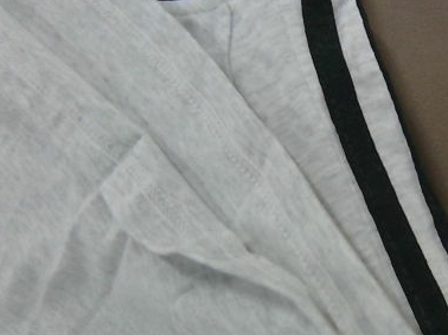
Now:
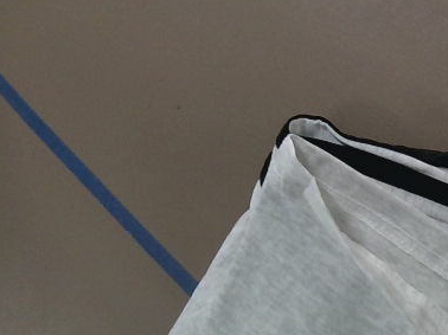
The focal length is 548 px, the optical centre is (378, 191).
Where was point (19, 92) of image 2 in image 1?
out of view
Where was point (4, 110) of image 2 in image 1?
out of view
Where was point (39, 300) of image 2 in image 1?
out of view
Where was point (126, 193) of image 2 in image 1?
out of view
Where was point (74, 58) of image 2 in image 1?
out of view
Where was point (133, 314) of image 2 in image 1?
out of view
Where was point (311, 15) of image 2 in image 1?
out of view
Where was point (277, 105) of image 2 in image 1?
out of view
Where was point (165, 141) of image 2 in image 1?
out of view
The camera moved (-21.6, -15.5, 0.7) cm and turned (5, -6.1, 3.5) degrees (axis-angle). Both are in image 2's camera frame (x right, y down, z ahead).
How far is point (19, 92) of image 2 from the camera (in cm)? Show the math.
Same point in image 1: out of view, so can't triangulate
Depth by eye ≈ 35.8 cm
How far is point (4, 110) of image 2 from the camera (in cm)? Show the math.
Same point in image 1: out of view, so can't triangulate
Depth by eye ≈ 36.1 cm
